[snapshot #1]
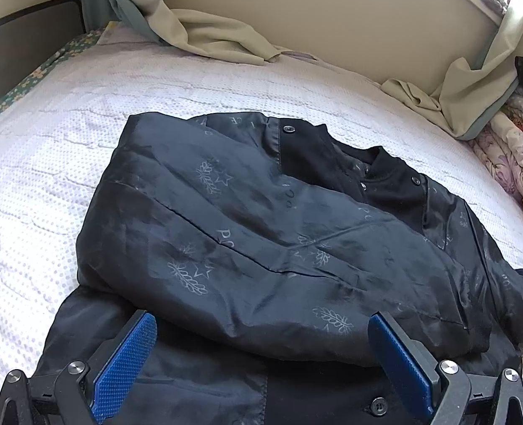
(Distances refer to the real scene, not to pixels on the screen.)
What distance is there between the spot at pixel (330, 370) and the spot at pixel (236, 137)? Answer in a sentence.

I'd say 0.245 m.

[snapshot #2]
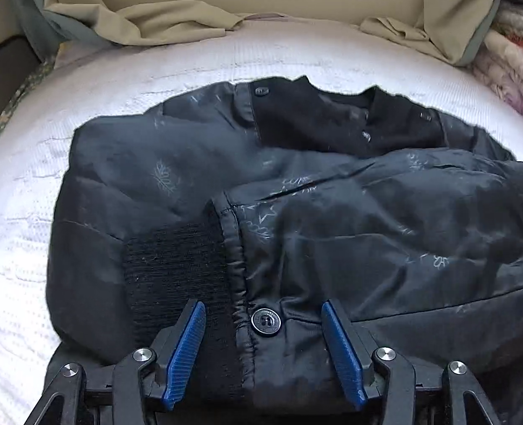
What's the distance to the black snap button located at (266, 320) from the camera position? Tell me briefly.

0.100 m from the camera.

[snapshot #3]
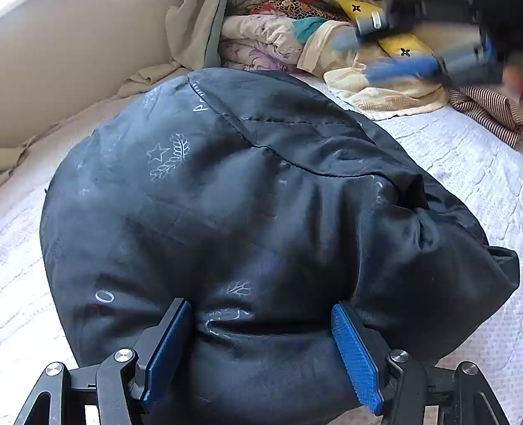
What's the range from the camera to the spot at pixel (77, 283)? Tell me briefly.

Roughly 0.099 m from the viewpoint.

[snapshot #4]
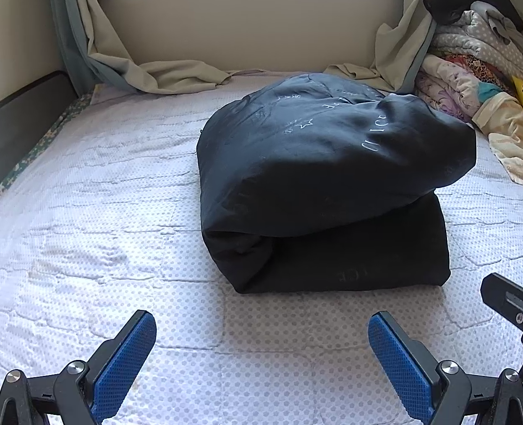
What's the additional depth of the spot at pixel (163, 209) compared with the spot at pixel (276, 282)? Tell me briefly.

Roughly 0.118 m farther from the camera.

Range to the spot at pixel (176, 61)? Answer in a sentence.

I'd estimate 0.831 m.

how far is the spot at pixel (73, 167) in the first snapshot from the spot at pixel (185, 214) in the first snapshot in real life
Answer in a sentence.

They're about 0.217 m apart.

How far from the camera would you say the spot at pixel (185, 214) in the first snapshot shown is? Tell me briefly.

0.176 m from the camera.

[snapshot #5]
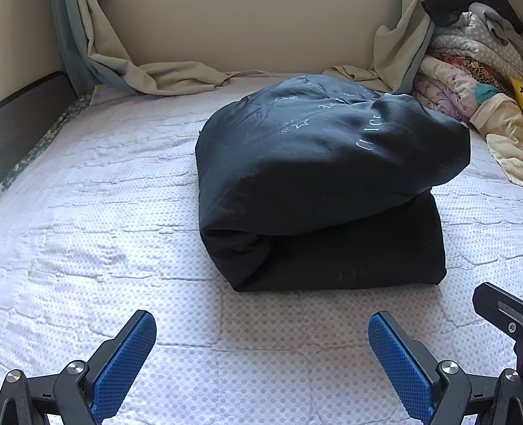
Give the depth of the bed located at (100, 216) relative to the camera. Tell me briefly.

About 0.351 m from the camera.

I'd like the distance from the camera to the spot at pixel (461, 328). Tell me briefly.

Roughly 0.188 m from the viewpoint.

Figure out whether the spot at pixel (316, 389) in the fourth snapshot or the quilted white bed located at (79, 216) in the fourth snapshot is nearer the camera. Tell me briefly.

the spot at pixel (316, 389) in the fourth snapshot

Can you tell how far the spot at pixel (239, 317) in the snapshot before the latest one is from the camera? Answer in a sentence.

I'd say 0.226 m.

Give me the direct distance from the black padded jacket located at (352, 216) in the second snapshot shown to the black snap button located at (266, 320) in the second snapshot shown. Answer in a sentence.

It's about 0.066 m.

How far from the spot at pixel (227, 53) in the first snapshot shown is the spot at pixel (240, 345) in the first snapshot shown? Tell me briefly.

approx 0.648 m

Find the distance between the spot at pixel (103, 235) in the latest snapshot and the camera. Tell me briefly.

Around 0.315 m.

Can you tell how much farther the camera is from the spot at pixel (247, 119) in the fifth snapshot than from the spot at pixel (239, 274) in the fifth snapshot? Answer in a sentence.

The spot at pixel (247, 119) in the fifth snapshot sits 0.046 m further back.

